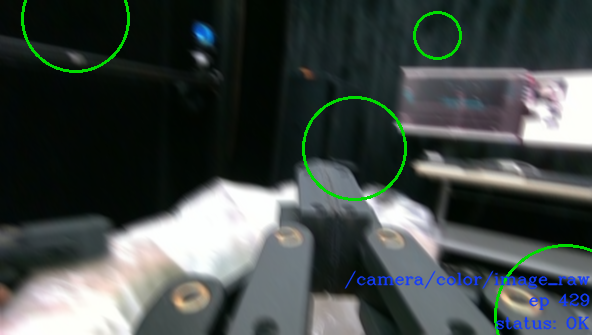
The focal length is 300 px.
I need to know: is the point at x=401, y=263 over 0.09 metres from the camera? No
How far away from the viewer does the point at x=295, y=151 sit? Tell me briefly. About 1.65 metres.
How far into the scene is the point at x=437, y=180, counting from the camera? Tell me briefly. Close to 1.84 metres.
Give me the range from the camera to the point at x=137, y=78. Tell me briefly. Its depth is about 1.20 metres.
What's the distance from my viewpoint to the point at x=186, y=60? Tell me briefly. It's roughly 1.37 metres from the lens.
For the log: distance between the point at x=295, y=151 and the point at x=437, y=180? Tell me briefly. 0.90 metres or so.
